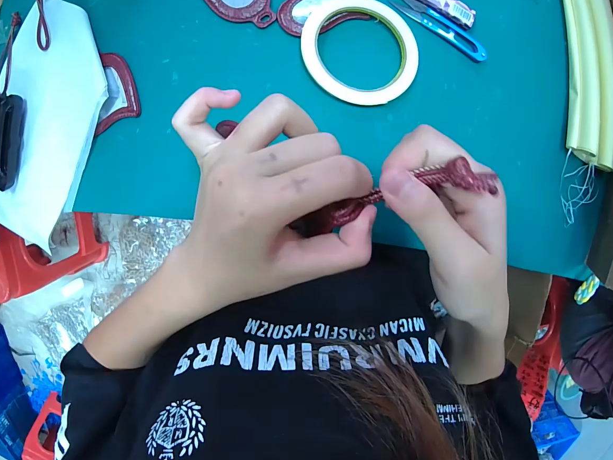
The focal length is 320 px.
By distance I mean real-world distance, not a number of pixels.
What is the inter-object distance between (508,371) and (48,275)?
109.0 cm

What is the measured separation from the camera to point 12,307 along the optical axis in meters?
1.04

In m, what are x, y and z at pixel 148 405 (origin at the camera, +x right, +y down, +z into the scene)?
(-0.113, 0.125, 0.188)

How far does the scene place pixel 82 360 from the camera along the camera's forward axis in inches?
8.98

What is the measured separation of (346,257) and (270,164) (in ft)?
0.18

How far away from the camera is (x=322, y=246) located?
0.15 m

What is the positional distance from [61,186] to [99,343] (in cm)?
17.5

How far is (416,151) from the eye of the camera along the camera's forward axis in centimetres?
14.0

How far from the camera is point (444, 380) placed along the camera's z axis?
0.18m

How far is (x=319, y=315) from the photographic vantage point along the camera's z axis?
242mm

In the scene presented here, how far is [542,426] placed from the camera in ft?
3.45

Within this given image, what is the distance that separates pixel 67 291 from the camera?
1041 mm

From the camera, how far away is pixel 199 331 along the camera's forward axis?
0.22 meters

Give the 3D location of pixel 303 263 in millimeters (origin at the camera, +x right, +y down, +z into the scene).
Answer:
(-2, 16, 154)

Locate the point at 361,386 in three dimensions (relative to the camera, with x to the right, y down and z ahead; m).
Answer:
(0.033, 0.086, 0.164)
